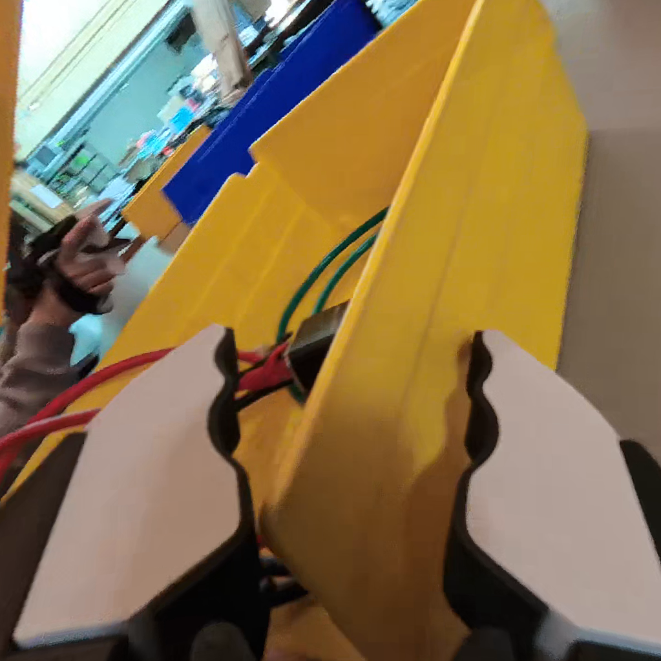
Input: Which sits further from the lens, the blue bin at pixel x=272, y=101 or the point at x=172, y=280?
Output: The blue bin at pixel x=272, y=101.
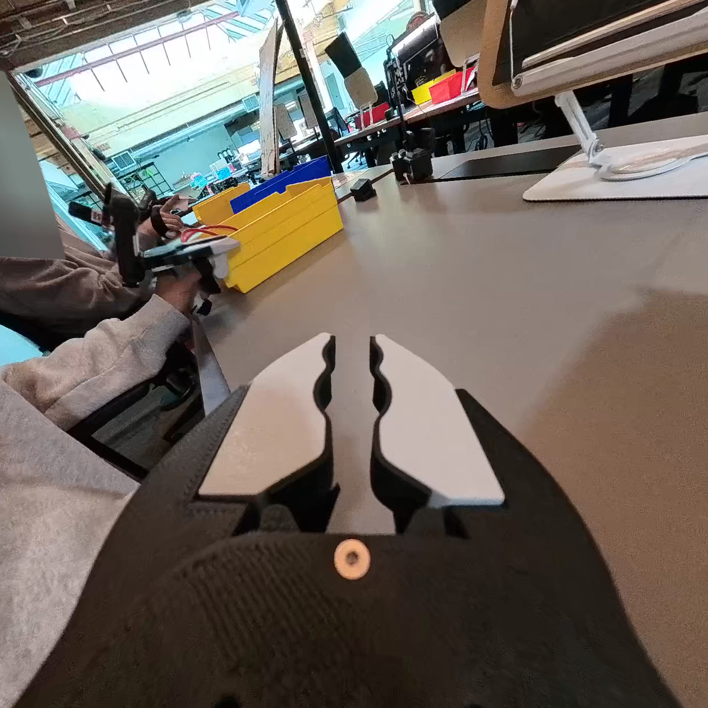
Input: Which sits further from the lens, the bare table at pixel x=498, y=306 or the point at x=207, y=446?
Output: The bare table at pixel x=498, y=306.
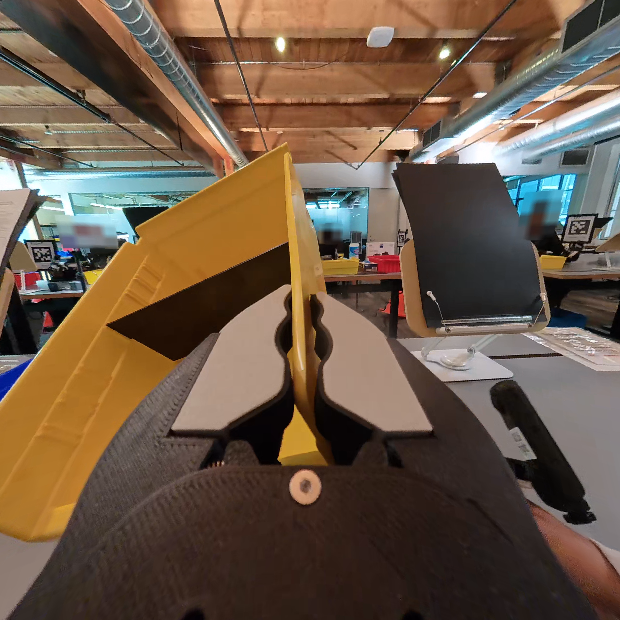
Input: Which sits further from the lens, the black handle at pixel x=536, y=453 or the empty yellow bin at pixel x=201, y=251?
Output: The empty yellow bin.
